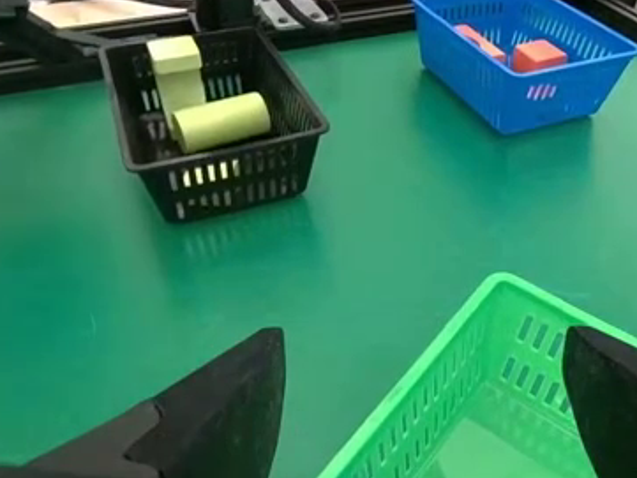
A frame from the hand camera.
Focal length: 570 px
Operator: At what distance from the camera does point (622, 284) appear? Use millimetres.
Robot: 300
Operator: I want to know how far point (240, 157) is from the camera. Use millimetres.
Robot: 313
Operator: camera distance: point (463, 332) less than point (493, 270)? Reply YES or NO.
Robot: YES
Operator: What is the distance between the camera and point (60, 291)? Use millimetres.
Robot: 310
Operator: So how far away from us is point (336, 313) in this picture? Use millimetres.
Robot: 294
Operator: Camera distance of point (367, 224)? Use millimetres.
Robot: 340
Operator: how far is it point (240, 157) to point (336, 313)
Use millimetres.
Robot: 98
